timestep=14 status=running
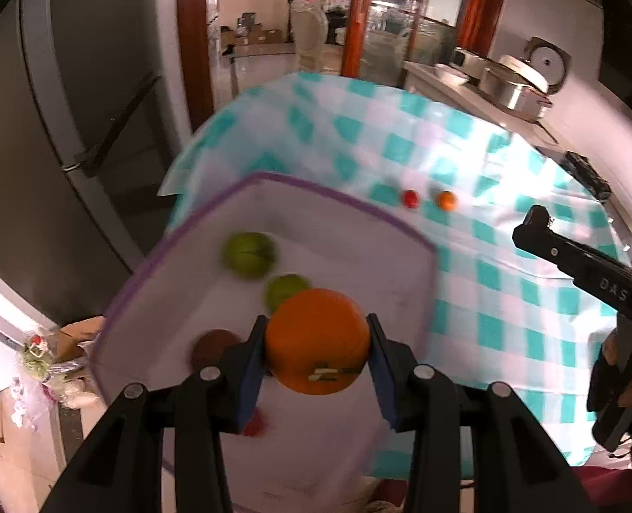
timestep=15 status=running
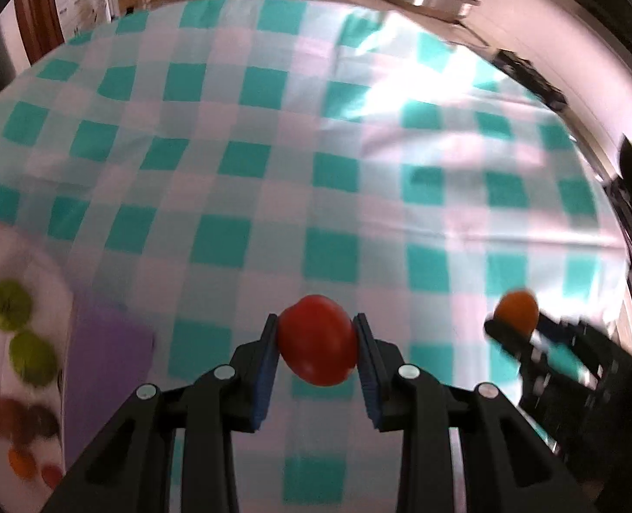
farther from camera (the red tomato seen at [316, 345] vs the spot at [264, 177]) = The spot at [264, 177].
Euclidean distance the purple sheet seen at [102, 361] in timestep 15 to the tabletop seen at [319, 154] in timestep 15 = 34.2 centimeters.
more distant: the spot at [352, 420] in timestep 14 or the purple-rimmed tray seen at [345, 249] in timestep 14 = The purple-rimmed tray seen at [345, 249] in timestep 14.
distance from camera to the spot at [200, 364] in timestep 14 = 23.5 centimeters.
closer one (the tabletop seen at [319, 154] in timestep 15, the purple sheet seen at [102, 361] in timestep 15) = The purple sheet.
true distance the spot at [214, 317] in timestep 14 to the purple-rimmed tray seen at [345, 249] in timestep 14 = 19.5 centimeters.
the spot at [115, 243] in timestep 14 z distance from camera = 51.4 centimeters.
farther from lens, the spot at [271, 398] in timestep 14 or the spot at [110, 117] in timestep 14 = The spot at [110, 117] in timestep 14.
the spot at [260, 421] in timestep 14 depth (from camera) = 23.7 centimeters.
